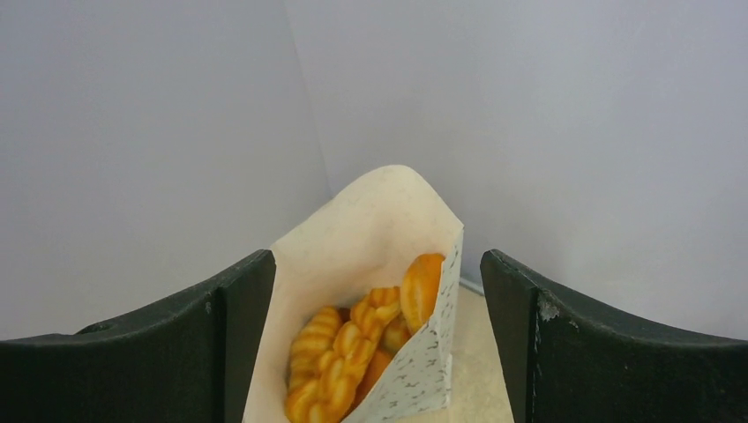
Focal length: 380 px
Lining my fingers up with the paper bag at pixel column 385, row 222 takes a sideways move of 0.7 cm right.
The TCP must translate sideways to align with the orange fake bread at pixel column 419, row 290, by 4.2 cm right.
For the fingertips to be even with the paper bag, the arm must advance 18.5 cm.
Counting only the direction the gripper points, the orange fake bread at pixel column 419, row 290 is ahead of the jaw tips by 10.8 cm.
